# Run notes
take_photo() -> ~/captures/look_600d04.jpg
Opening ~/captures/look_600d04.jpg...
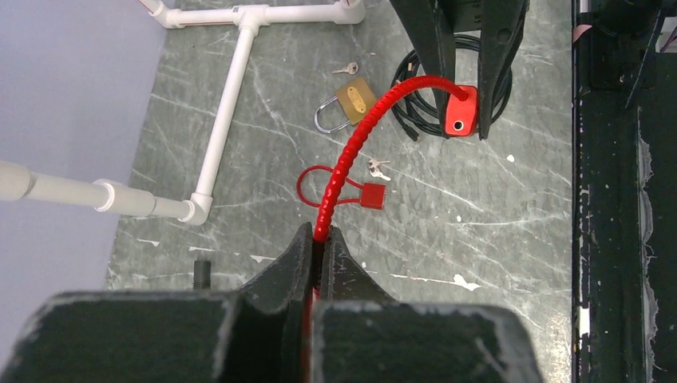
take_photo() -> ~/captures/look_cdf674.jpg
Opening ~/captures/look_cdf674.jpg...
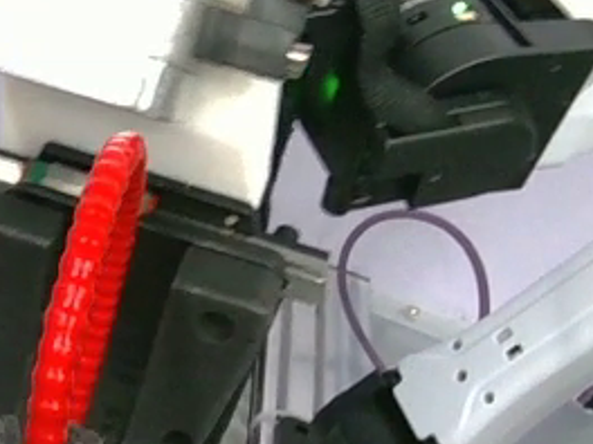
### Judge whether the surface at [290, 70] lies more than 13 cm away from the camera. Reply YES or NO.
YES

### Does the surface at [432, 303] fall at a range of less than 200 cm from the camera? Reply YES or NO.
YES

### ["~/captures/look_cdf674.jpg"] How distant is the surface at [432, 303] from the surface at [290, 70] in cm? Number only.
74.2

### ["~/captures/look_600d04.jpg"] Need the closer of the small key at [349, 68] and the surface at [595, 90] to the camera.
surface at [595, 90]

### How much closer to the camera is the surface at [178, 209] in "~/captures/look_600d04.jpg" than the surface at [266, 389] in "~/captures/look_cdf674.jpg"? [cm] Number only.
23.5

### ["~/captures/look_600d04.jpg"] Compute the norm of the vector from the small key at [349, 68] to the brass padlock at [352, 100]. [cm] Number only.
6.7

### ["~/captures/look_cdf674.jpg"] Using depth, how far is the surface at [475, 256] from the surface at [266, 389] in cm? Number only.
22.9

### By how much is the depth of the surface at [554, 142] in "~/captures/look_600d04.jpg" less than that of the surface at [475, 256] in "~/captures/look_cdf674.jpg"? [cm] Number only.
40.5

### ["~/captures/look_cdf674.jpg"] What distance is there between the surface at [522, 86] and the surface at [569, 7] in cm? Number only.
4.1

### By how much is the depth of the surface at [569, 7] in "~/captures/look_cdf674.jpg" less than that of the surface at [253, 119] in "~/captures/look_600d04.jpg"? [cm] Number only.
24.9

